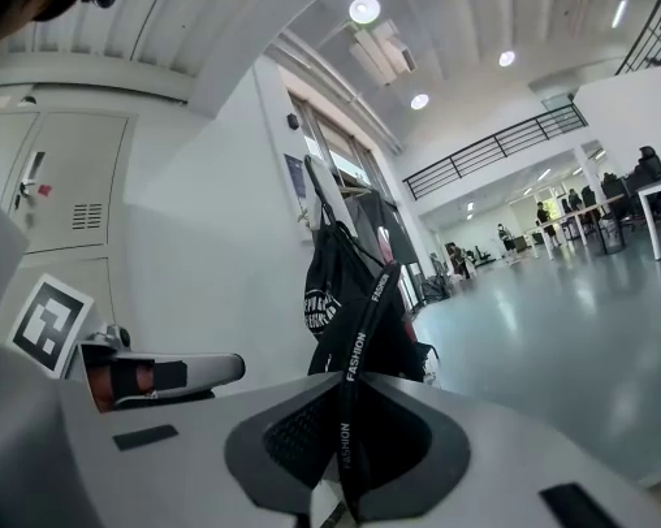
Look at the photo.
**Question:** From the camera, how far is the spot at 445,341?
**Answer:** 1.81 meters

**Question:** How much larger is the depth of the spot at 415,306 than that of the spot at 283,120?
**Answer:** 1.79 meters

**Question:** What is the distance between the camera and the spot at 229,342?
**Answer:** 0.82 meters

**Question:** What distance separates the spot at 415,306 from the spot at 510,143?
**Answer:** 5.49 meters

